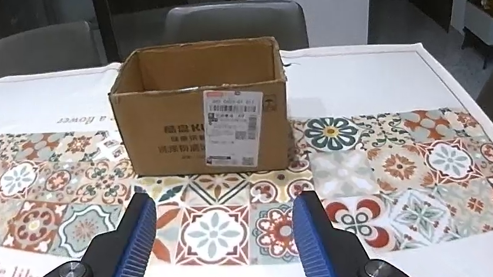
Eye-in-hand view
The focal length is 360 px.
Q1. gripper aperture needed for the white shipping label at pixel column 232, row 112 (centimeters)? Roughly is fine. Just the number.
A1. 7

